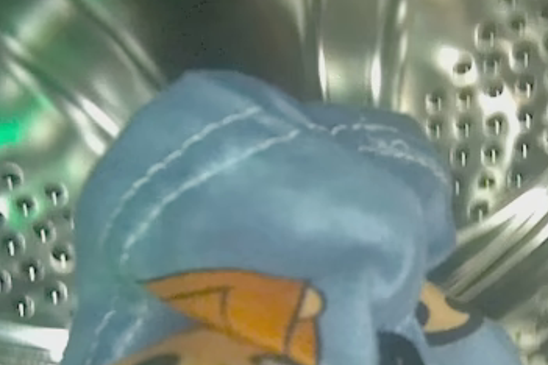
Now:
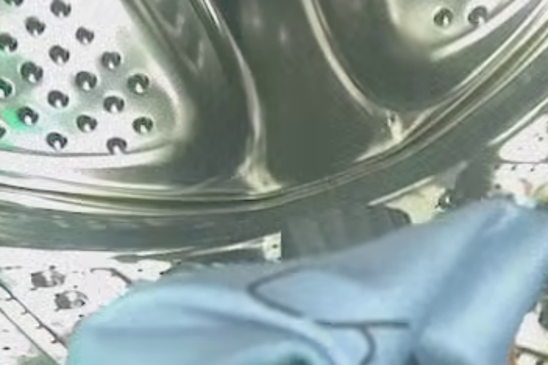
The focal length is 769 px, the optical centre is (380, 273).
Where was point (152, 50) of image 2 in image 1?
hidden
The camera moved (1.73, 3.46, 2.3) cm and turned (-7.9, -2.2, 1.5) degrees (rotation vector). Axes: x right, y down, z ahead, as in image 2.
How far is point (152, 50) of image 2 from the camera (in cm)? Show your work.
Match in image 1: hidden, so can't triangulate
Depth ~ 33.9 cm
